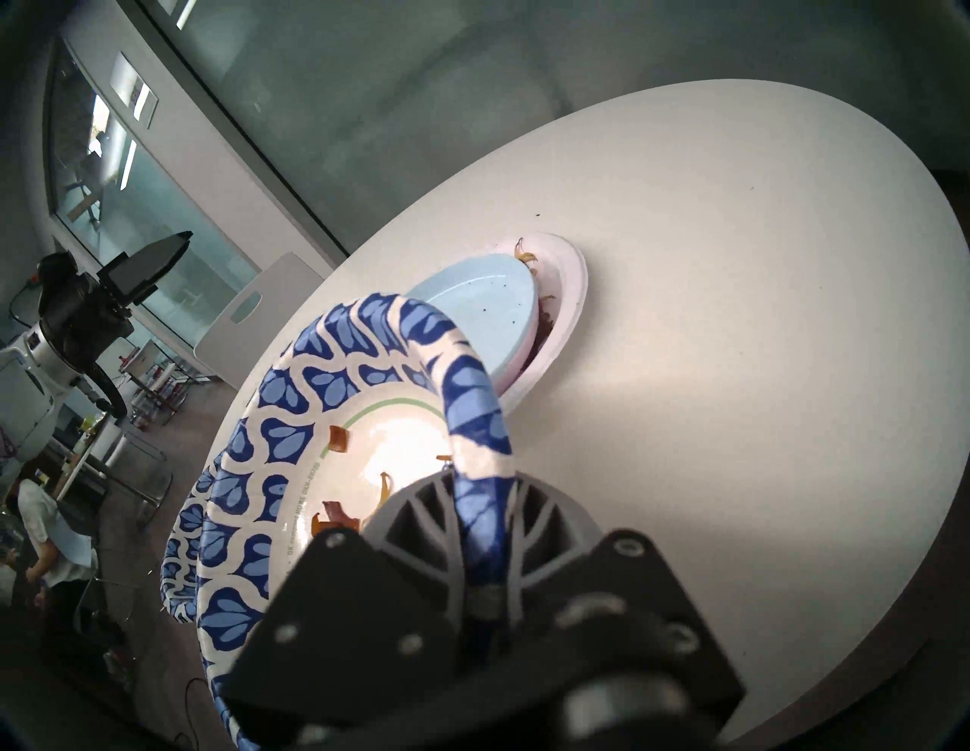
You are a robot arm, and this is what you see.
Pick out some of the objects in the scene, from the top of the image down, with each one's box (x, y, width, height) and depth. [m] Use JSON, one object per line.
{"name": "white plastic chair", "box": [194, 253, 129, 137], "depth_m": 1.008}
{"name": "light blue bowl", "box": [407, 254, 131, 140], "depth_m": 0.304}
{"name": "brown food scrap", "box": [329, 425, 20, 28], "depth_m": 0.210}
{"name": "brown food scrap", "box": [311, 502, 49, 34], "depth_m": 0.193}

